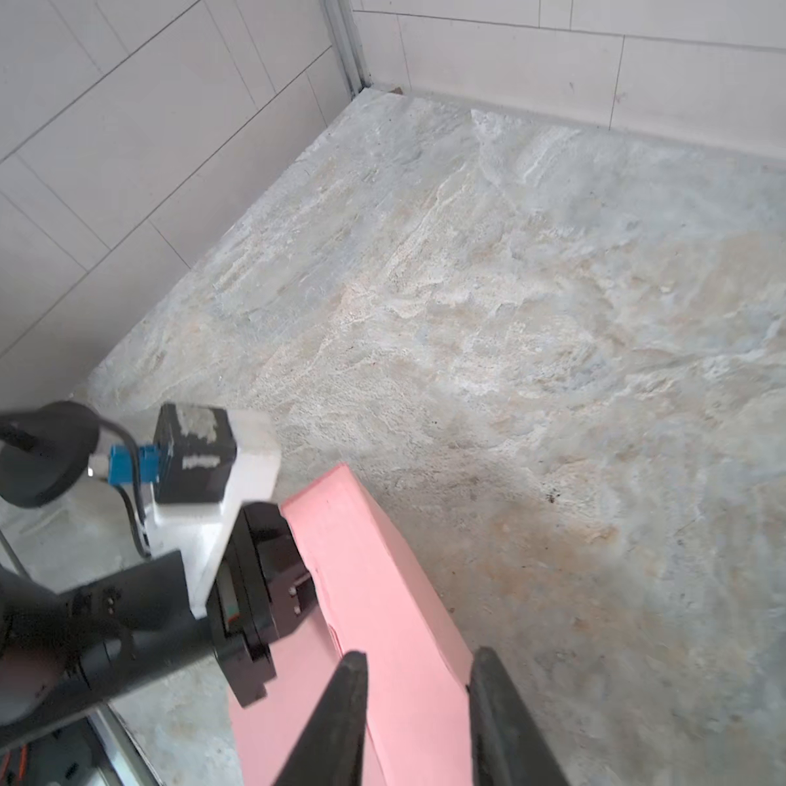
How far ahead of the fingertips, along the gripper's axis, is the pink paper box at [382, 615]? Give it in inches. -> Something like 2.7 inches.
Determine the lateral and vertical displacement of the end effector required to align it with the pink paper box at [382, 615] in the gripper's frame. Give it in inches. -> Move the gripper 0.4 inches left and 2.4 inches down.
